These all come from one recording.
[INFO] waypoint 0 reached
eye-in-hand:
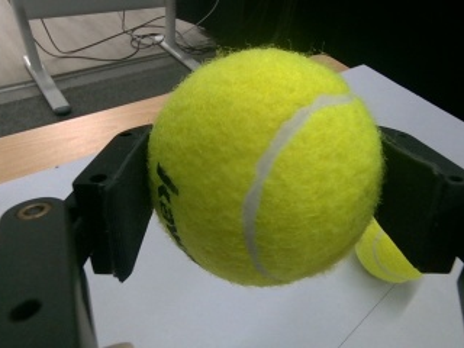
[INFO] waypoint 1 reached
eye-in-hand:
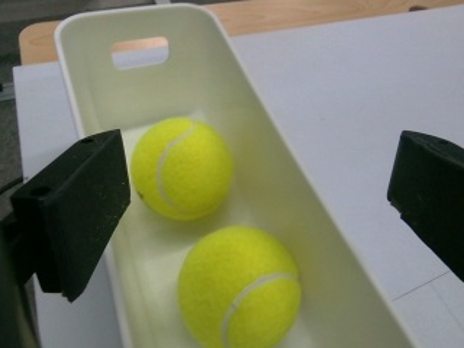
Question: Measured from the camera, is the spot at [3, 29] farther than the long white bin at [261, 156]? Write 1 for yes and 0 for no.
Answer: 1

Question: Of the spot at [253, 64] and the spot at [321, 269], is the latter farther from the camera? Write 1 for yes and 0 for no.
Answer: 0

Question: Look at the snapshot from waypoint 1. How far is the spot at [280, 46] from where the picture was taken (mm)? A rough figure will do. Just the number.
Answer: 356

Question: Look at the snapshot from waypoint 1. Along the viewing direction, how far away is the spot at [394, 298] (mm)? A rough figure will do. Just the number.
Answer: 213

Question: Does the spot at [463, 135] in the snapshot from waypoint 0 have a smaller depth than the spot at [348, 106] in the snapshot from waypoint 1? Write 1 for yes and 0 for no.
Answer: 0

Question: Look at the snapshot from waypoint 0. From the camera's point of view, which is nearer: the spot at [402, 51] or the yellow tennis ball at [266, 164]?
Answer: yellow tennis ball at [266, 164]

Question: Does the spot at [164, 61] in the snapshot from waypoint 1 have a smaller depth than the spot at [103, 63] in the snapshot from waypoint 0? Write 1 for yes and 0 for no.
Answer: 1

